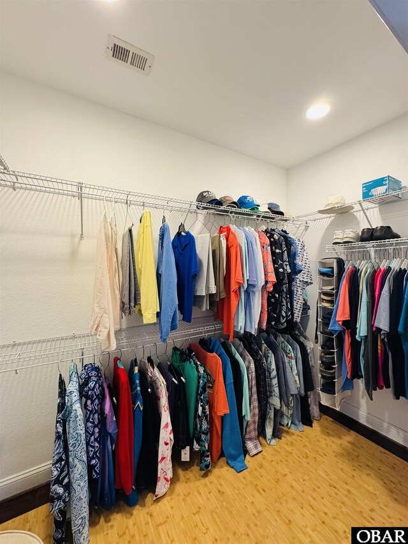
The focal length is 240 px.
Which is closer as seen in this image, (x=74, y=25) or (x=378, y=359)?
(x=74, y=25)

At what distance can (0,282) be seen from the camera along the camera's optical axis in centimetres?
145

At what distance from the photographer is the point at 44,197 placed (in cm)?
156

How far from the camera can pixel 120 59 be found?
139 centimetres

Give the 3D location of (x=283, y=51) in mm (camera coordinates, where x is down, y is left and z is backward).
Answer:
(-1254, -453, -1343)

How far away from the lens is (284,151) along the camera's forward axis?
246cm

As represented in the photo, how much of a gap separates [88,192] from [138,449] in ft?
5.75

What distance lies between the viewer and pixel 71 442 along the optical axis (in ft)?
3.93

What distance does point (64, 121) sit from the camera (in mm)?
1641

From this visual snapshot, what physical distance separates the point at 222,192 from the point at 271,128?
0.68m

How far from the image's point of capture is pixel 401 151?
1.89 metres

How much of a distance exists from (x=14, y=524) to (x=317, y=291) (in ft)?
8.98

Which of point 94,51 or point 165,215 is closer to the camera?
point 94,51

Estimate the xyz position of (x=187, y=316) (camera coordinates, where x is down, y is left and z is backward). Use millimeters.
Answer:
(309, 114, -1654)

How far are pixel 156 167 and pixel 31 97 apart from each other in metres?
0.89

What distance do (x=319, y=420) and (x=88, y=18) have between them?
3368mm

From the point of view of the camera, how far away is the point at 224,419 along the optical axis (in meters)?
1.78

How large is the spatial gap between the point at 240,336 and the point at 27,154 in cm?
218

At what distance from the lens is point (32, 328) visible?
5.04 feet

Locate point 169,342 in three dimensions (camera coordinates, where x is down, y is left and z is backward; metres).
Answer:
(0.61, 0.30, -2.05)

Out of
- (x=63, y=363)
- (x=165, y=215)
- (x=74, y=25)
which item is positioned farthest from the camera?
(x=165, y=215)

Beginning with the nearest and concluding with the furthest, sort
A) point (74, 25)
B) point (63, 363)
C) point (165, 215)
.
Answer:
1. point (74, 25)
2. point (63, 363)
3. point (165, 215)

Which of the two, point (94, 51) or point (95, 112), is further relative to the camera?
point (95, 112)
